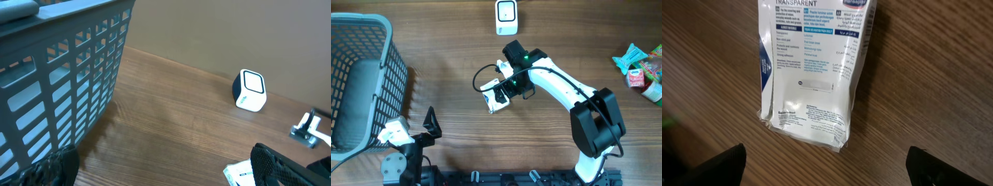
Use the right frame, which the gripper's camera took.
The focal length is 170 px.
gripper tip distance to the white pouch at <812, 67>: 0.06m
